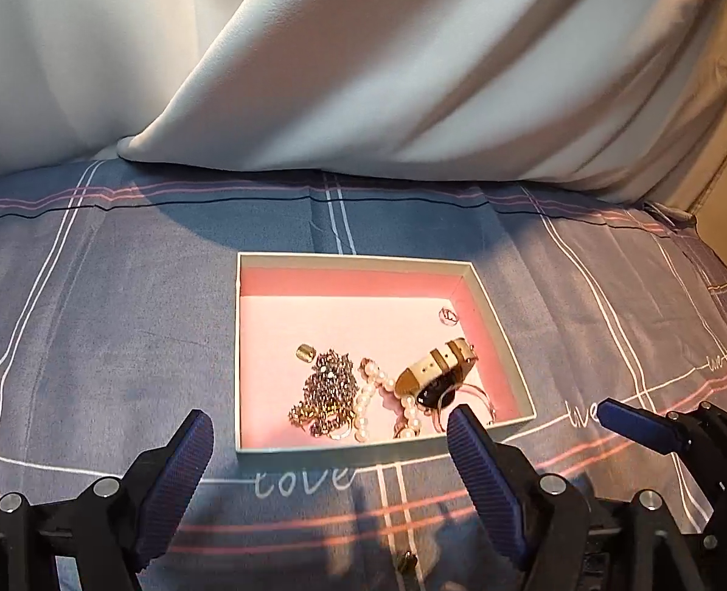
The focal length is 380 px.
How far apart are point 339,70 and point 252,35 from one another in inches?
3.37

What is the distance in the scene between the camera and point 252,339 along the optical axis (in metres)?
0.28

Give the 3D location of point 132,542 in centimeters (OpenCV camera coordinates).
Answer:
(-4.7, 5.1, 5.4)

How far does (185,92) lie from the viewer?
0.720 feet

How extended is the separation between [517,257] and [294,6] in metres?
0.34

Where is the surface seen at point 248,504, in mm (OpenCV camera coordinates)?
(-68, 128, 196)

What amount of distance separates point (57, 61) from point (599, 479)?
25.13 inches

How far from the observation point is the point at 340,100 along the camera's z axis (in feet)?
0.93

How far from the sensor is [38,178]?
347 mm

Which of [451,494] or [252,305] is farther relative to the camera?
[252,305]

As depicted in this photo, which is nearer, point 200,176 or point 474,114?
point 474,114

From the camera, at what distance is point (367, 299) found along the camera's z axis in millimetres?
333

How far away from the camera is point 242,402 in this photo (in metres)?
0.24

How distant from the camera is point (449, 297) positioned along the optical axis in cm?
35.8

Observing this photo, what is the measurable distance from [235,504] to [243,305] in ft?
0.53

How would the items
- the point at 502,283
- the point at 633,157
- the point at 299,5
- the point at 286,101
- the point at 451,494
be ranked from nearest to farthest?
the point at 299,5, the point at 451,494, the point at 286,101, the point at 502,283, the point at 633,157

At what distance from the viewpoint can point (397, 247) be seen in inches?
15.19

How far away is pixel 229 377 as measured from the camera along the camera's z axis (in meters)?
0.25

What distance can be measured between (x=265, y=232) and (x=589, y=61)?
1.284 ft

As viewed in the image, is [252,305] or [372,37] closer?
[372,37]

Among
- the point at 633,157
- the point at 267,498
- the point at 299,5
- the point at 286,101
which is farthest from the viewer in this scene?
the point at 633,157

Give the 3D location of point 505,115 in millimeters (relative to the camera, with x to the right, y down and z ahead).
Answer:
(147, -182, 329)

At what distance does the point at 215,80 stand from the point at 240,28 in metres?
0.05
